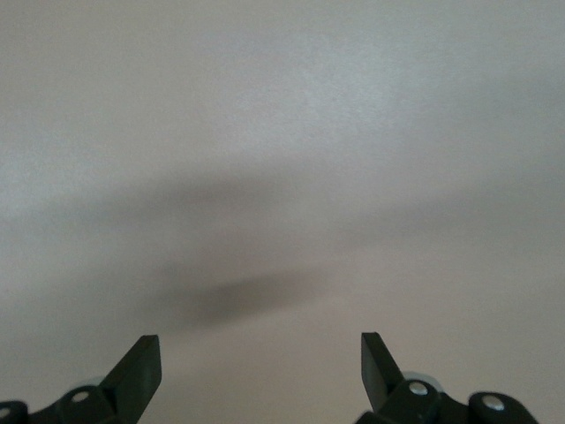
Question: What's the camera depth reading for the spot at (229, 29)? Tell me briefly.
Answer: 256 mm.

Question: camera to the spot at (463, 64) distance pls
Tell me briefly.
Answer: The depth is 267 mm.

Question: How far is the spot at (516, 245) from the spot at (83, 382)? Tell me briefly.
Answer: Somewhere around 407 mm.

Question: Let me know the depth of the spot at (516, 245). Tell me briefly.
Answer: It's about 297 mm away.

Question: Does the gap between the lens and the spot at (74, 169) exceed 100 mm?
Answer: Yes

